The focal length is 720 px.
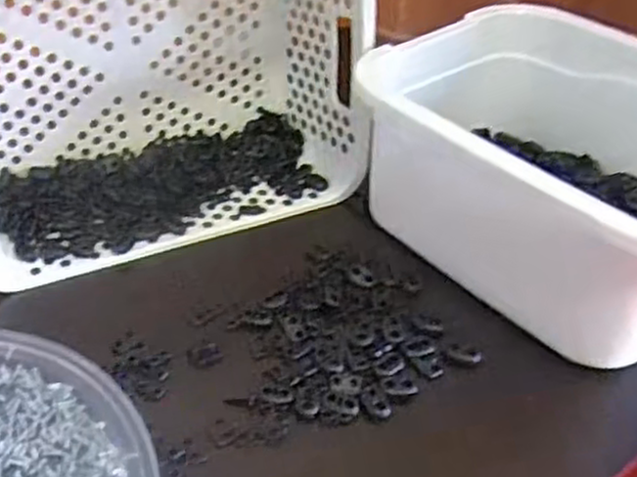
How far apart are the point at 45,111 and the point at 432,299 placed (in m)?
0.325

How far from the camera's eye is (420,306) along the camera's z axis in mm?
505

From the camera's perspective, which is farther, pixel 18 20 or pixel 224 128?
pixel 224 128

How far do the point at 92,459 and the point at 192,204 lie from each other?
0.243m

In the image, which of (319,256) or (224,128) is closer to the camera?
(319,256)

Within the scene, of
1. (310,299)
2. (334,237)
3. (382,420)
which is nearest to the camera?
(382,420)

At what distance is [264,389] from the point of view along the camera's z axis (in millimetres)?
439

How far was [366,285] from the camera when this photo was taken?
51.4cm

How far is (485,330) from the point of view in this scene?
1.611 feet

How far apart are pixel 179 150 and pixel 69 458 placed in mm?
310

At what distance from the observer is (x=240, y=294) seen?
1.641 ft

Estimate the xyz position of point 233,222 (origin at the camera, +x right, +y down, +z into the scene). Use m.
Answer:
(-0.067, -0.013, 0.561)

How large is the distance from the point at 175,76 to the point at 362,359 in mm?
286

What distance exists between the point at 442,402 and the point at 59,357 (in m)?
0.234

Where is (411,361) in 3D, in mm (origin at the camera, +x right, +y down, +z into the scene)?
(55, 76, 468)

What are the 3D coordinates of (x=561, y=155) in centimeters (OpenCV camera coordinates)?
(18.2, -6.4, 61.0)

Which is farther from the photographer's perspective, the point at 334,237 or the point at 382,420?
the point at 334,237

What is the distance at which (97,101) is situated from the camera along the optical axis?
569 mm

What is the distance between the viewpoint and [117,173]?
0.581m

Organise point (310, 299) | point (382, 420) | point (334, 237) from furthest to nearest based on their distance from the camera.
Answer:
point (334, 237) → point (310, 299) → point (382, 420)

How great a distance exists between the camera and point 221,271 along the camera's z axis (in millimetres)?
516

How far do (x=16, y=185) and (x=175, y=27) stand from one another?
181mm

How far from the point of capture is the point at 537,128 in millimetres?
611
